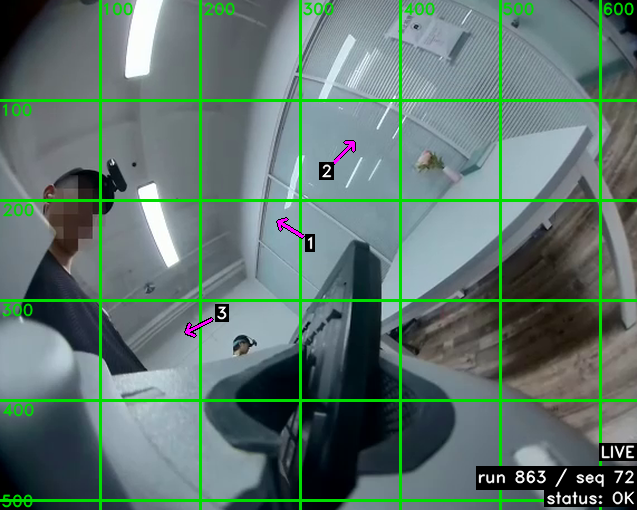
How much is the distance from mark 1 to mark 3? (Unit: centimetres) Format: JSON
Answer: {"value_cm": 273}
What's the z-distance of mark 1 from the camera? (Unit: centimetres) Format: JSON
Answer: {"value_cm": 221}
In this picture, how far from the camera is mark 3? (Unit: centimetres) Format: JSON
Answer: {"value_cm": 258}
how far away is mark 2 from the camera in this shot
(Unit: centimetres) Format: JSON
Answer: {"value_cm": 124}
